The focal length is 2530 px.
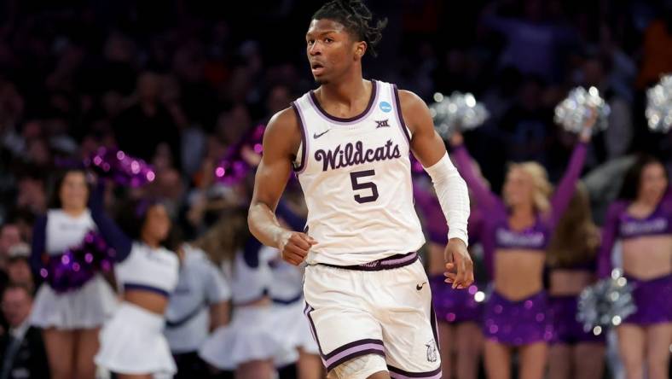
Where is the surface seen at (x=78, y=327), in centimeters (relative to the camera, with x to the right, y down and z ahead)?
(-184, 98, 1805)

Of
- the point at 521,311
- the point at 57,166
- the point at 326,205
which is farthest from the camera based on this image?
the point at 57,166

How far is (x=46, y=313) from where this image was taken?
18.0m

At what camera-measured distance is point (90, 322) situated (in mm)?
18031

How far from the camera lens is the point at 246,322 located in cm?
1878

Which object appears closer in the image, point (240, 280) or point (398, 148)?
point (398, 148)

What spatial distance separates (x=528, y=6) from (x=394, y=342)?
13.2m

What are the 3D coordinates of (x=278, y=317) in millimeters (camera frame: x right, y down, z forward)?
(-434, 962, 19062)

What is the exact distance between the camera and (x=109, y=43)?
25141mm

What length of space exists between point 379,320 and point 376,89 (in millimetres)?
1042

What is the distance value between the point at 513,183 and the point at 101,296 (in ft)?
10.3

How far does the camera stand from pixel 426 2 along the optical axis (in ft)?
79.6

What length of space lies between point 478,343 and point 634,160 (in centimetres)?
177

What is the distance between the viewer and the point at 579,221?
18531 millimetres

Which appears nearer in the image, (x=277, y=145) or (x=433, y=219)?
(x=277, y=145)

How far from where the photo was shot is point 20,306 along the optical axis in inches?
738

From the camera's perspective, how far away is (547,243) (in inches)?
683

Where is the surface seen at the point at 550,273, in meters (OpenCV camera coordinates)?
(1.59, 0.62, 18.73)

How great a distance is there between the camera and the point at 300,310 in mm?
19094

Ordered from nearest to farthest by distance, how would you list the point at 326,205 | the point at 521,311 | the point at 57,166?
1. the point at 326,205
2. the point at 521,311
3. the point at 57,166

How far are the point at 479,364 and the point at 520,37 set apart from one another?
3895 millimetres

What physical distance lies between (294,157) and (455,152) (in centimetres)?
746
